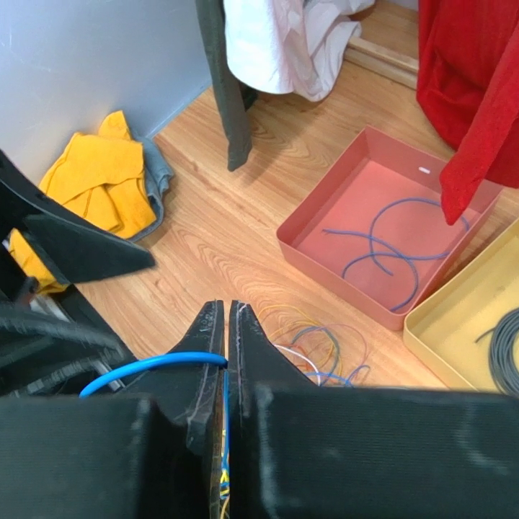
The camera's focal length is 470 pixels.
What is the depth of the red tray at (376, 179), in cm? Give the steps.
Real size ≈ 21.0 cm
Edges: (334, 294), (429, 154)
Size in the image = √((429 - 334)² + (294 - 154)²) = 169 px
Distance from the camera = focal length · real size / size in the image = 470 · 21.0 / 169 = 58.4 cm
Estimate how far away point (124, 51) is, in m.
0.726
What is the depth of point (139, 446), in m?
0.036
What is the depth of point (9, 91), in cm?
64.7
